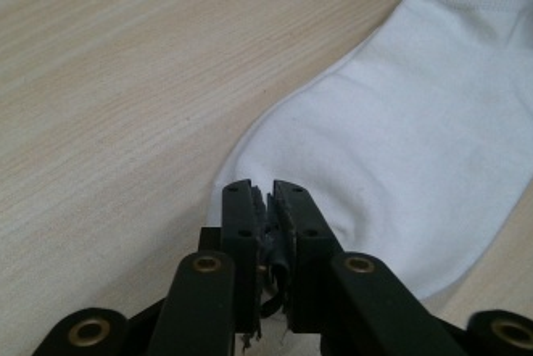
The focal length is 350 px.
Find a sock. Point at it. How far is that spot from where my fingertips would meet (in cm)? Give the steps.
Where the fingertips would meet: pixel (263, 213), depth ≈ 11.2 cm
Sock: pixel (413, 137), depth ≈ 13.3 cm
Ahead = object depth - fingertip depth = 13.3 - 11.2 = 2.1 cm
Right of the fingertips ≈ 6.0 cm
Down from the fingertips ≈ -2.8 cm
Total distance = √(ahead² + right² + down²) = √(2.1² + 6.0² + (-2.8)²) = 6.9 cm
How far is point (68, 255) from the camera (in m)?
0.106
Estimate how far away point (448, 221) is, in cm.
12.9
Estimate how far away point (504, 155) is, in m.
0.144
